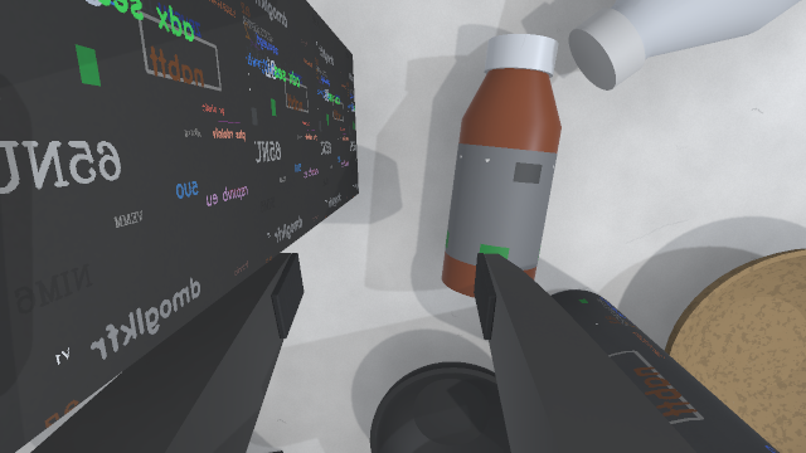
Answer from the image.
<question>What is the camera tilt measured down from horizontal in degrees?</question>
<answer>Around 78°.</answer>
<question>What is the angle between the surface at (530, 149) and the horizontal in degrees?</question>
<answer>Around 15°.</answer>
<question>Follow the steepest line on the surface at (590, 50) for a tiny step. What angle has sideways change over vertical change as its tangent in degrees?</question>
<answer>Around 0°.</answer>
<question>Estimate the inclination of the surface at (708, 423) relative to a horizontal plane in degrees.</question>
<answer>Around 90°.</answer>
